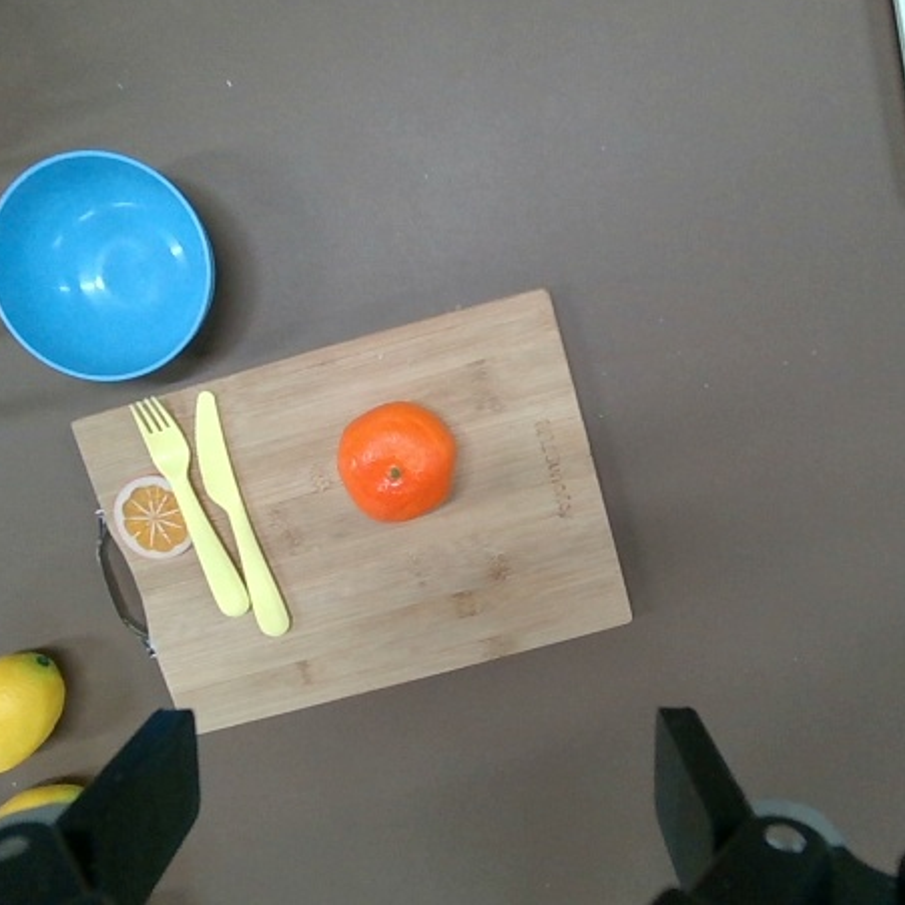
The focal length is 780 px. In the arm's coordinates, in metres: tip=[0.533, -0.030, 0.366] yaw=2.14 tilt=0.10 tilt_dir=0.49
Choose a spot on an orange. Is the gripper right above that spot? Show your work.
Orange: at (398, 452)
Going straight down, the gripper lands at: (467, 422)
Offset right in the image ~ -0.040 m
Offset up in the image ~ -0.009 m
Image right, in the arm's axes = (cos(yaw), sin(yaw)) = (cos(2.14), sin(2.14)) = (-0.539, 0.842)
Image up, in the arm's axes = (-sin(yaw), cos(yaw)) = (-0.842, -0.539)
Move = offset right * image right + offset up * image up = -0.040 * (-0.539, 0.842) + (-0.009) * (-0.842, -0.539) = (0.029, -0.029) m
Goal = tip + move = (0.533, -0.030) + (0.029, -0.029) = (0.562, -0.059) m
Length of the move = sqrt(0.029**2 + (-0.029)**2) = 0.041 m
Lined up (within 0.02 m)? 0.041 >= 0.02, so no
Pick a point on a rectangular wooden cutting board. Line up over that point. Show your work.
Rectangular wooden cutting board: at (504, 572)
Going straight down, the gripper lands at: (467, 422)
Offset right in the image ~ 0.024 m
Offset up in the image ~ -0.106 m
Image right, in the arm's axes = (cos(yaw), sin(yaw)) = (cos(2.14), sin(2.14)) = (-0.539, 0.842)
Image up, in the arm's axes = (-sin(yaw), cos(yaw)) = (-0.842, -0.539)
Move = offset right * image right + offset up * image up = 0.024 * (-0.539, 0.842) + (-0.106) * (-0.842, -0.539) = (0.076, 0.077) m
Goal = tip + move = (0.533, -0.030) + (0.076, 0.077) = (0.609, 0.047) m
Length of the move = sqrt(0.076**2 + 0.077**2) = 0.108 m
Lined up to begin with (within 0.02 m)? 0.108 >= 0.02, so no
